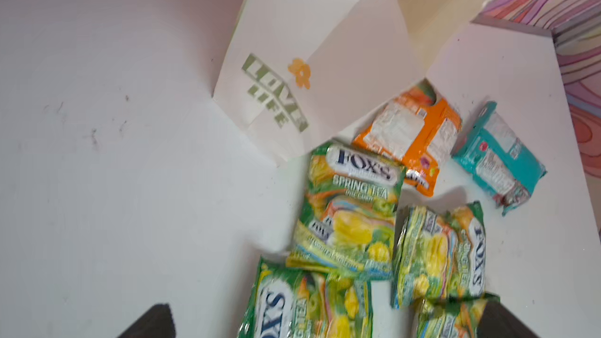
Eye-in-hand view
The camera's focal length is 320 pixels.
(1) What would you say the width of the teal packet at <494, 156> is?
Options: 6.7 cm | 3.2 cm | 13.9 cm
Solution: 13.9 cm
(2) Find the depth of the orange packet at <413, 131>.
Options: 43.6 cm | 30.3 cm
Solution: 43.6 cm
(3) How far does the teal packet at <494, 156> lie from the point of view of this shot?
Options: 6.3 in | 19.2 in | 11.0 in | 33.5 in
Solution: 19.2 in
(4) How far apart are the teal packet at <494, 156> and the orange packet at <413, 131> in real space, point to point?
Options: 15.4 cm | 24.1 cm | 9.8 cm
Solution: 15.4 cm
